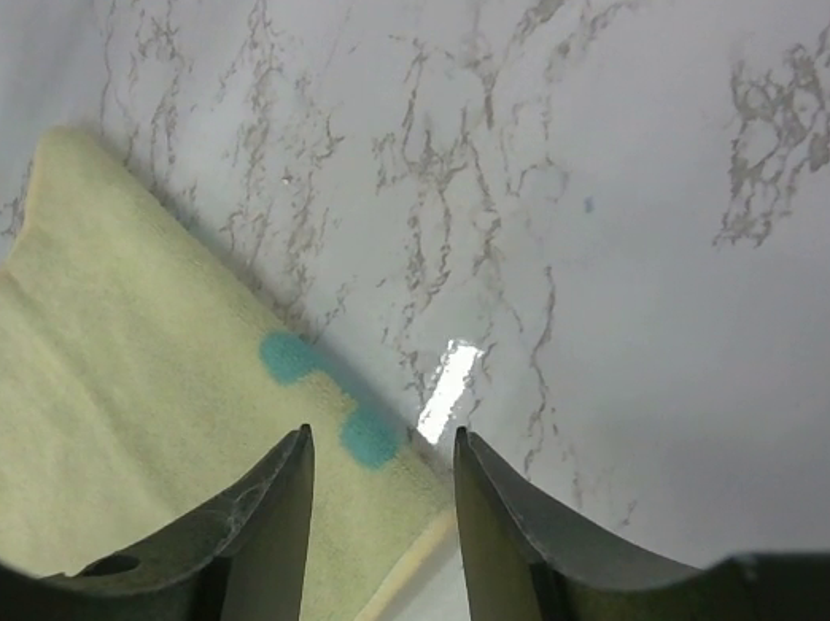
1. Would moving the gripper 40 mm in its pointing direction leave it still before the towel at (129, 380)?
yes
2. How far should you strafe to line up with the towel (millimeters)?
112 mm to the left
